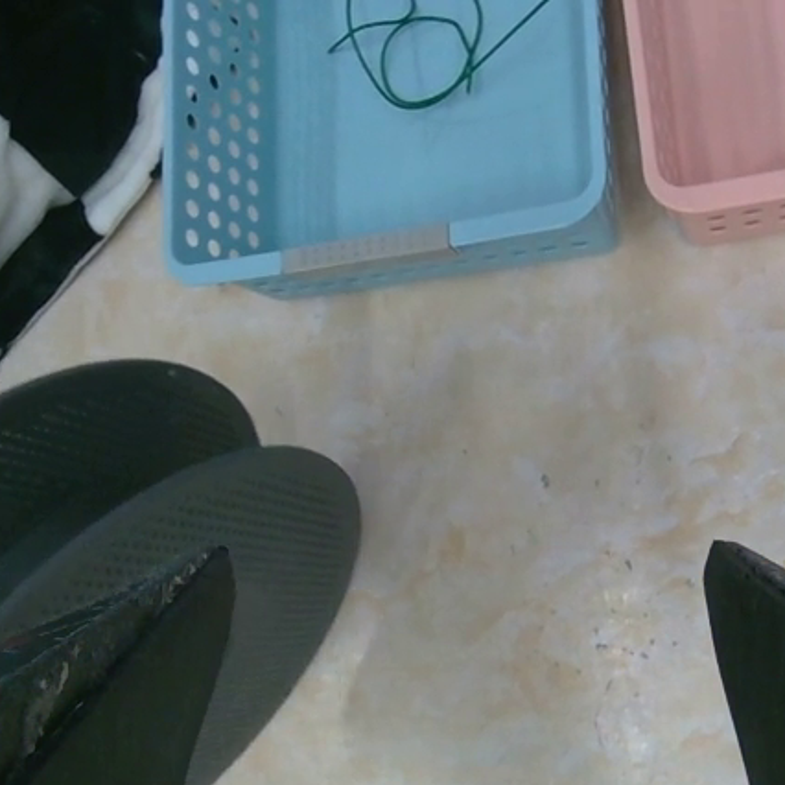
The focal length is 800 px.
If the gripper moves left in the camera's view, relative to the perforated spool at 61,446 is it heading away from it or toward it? Toward it.
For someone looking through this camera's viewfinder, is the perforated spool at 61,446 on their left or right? Left.
